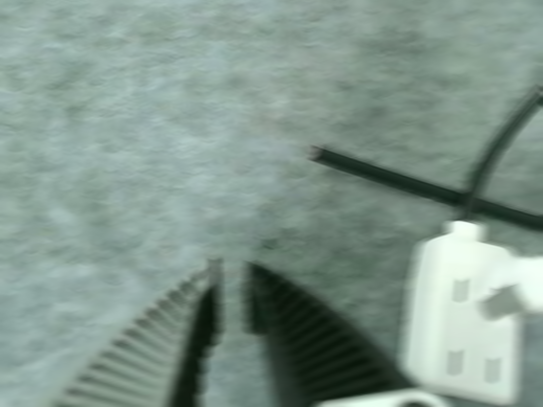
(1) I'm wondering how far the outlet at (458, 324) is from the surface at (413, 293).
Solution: 1.8cm
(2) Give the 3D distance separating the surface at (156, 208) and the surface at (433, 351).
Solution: 10.1cm
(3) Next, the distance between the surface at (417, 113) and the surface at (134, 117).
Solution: 10.5cm
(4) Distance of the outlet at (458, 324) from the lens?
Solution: 14.5cm
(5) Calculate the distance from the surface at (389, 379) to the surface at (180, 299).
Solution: 4.7cm
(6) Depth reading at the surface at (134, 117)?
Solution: 17.0cm
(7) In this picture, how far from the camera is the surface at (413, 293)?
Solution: 15.8cm
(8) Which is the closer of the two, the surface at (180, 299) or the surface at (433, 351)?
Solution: the surface at (180, 299)
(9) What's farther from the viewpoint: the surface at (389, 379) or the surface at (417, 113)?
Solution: the surface at (417, 113)
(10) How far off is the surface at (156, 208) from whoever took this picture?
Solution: 16.5cm
